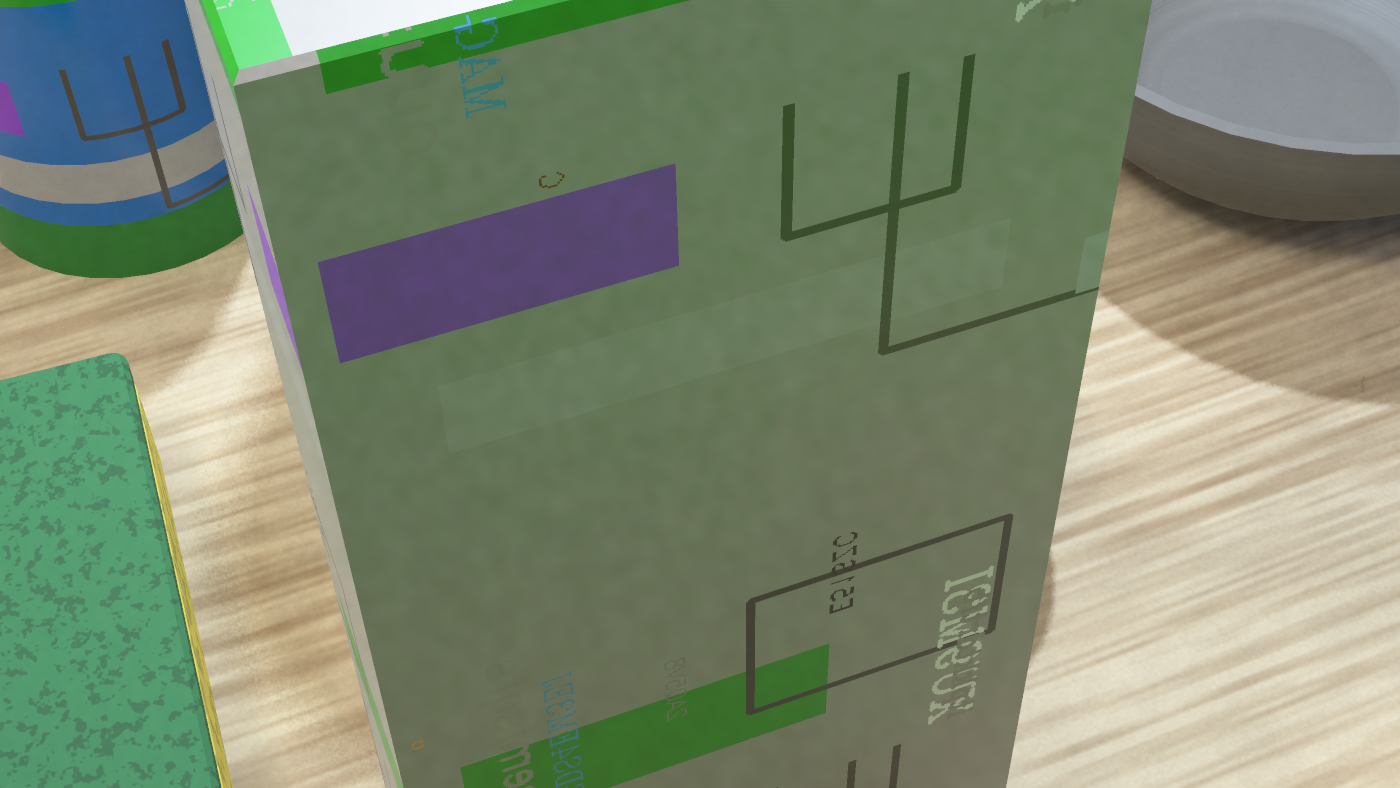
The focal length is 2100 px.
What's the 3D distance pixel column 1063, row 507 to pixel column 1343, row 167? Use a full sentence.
Going straight from pixel column 1063, row 507 to pixel column 1343, row 167 covers 80 millimeters.

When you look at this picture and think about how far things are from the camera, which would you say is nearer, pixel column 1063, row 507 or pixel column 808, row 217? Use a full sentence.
Depth-wise, of pixel column 1063, row 507 and pixel column 808, row 217, the nearer is pixel column 808, row 217.

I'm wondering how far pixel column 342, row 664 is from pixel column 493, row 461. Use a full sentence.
As the crow flies, pixel column 493, row 461 to pixel column 342, row 664 is 162 millimeters.

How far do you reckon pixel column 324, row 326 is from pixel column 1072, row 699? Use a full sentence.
The 3D distance between pixel column 324, row 326 and pixel column 1072, row 699 comes to 202 millimeters.

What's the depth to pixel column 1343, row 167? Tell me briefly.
Pixel column 1343, row 167 sits 381 millimeters from the camera.

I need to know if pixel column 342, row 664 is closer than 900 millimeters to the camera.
Yes.

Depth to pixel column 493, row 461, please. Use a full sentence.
The camera sees pixel column 493, row 461 at a depth of 214 millimeters.

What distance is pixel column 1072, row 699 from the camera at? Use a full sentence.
Pixel column 1072, row 699 appears at a camera distance of 358 millimeters.

